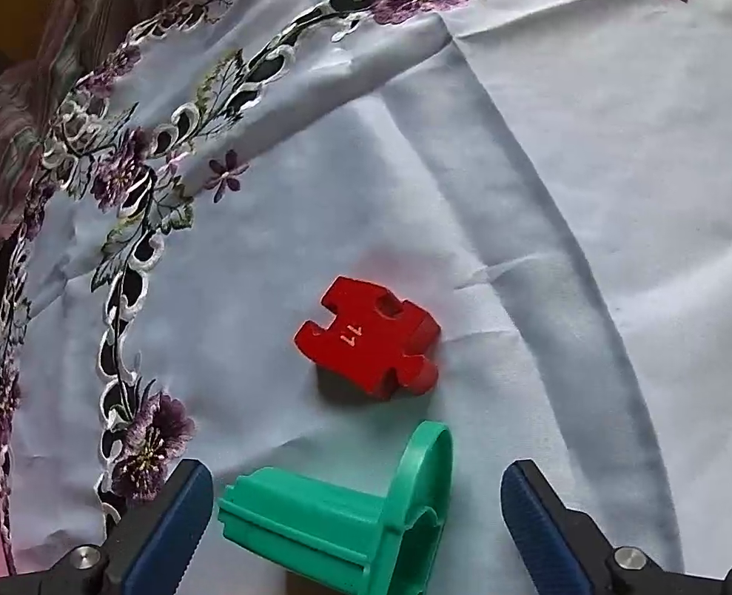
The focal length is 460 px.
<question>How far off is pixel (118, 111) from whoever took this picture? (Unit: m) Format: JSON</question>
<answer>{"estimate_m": 0.331}</answer>
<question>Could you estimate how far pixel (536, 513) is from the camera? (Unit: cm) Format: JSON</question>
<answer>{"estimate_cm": 8.7}</answer>
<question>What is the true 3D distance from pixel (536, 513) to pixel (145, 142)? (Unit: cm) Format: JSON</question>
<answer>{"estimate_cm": 31.3}</answer>
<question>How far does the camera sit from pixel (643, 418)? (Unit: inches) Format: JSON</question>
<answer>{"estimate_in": 4.3}</answer>
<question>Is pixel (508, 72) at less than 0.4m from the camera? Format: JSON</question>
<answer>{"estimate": true}</answer>
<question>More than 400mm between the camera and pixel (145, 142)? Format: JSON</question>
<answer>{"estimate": false}</answer>
